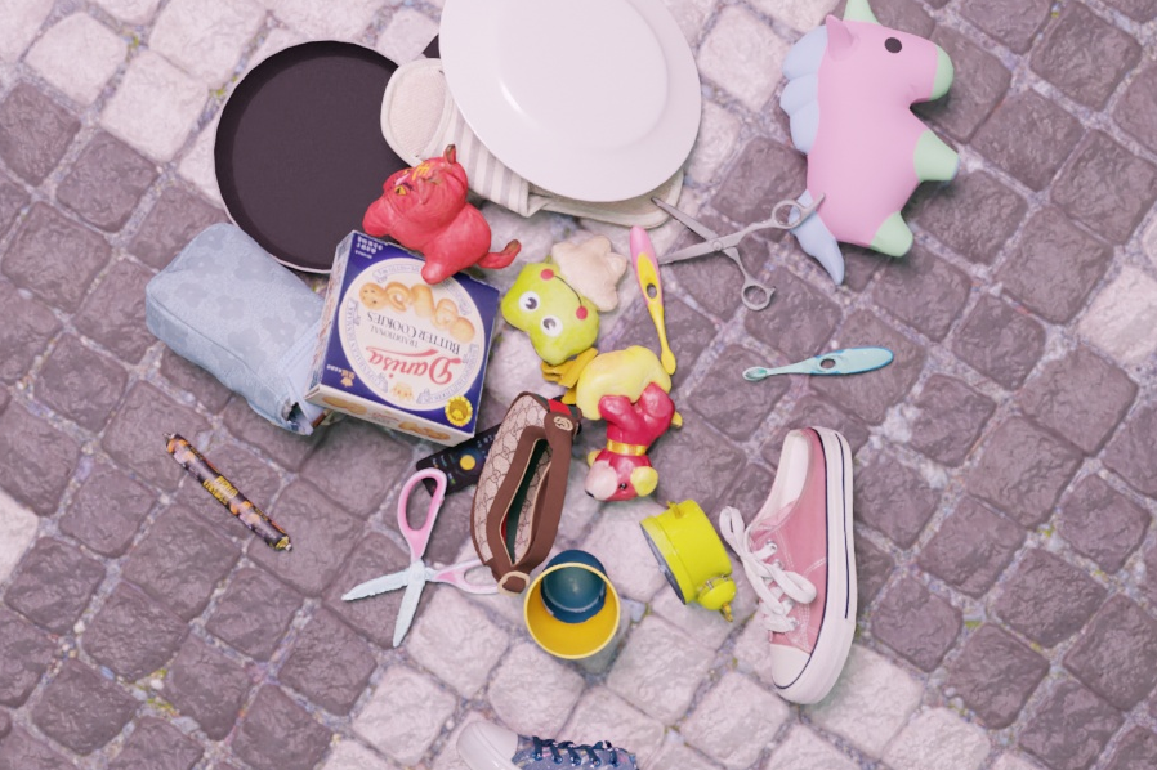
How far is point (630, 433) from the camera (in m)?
1.004
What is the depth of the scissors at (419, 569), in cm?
106.5
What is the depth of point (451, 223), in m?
0.933
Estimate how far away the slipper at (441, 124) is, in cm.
101.4
